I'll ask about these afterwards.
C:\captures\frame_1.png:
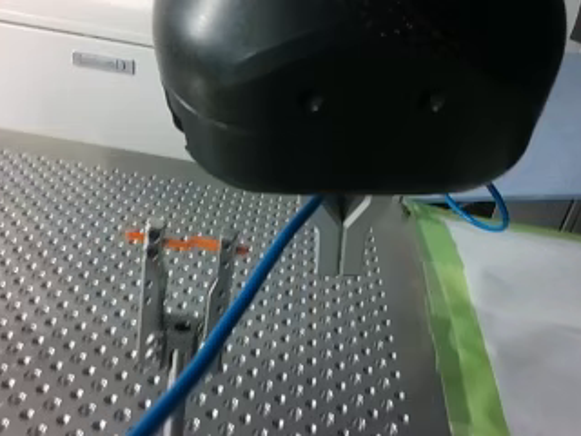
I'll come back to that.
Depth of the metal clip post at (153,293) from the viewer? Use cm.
approximately 19.7cm

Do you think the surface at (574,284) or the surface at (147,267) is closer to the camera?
the surface at (147,267)

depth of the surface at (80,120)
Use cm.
approximately 112.4cm

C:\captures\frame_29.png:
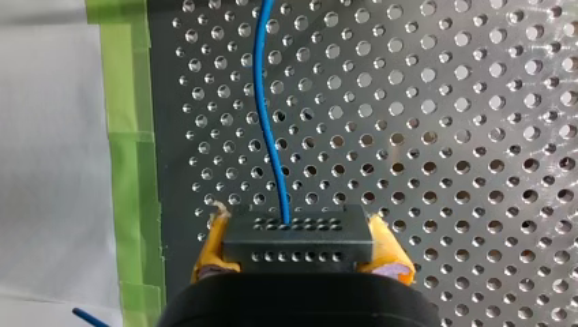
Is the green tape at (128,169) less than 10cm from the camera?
nope

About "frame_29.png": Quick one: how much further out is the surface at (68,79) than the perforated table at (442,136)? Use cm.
approximately 6.0cm

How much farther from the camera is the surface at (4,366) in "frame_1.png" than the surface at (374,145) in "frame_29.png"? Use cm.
5.9cm

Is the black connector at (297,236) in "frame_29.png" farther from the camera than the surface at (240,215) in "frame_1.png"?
nope

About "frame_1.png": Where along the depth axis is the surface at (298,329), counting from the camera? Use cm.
approximately 41.4cm

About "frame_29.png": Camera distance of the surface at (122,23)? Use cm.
approximately 30.5cm

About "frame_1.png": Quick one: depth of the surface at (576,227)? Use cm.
approximately 118.2cm

